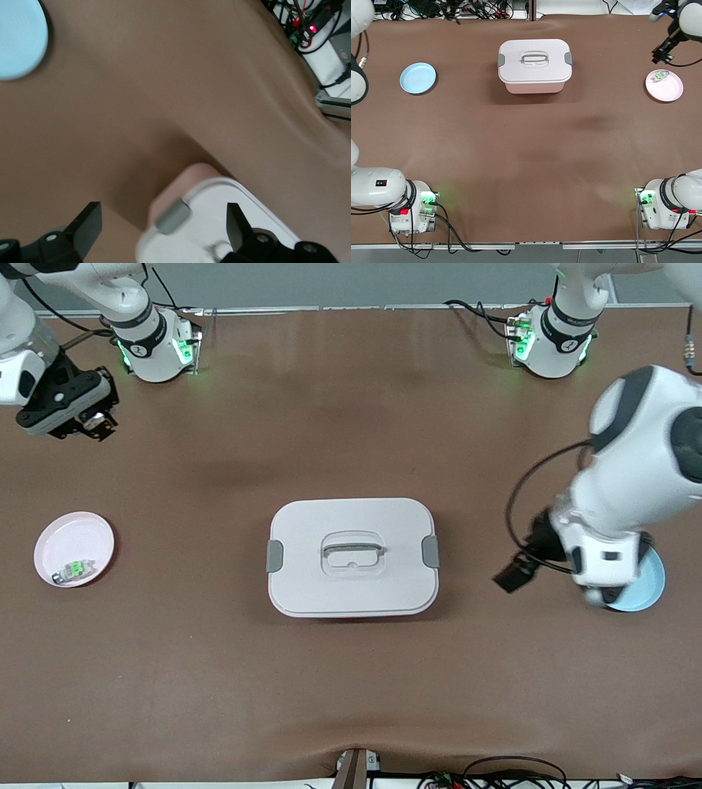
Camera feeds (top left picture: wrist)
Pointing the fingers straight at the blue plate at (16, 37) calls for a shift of 29 cm left and 22 cm up.
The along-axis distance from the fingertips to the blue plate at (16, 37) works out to 25 cm.
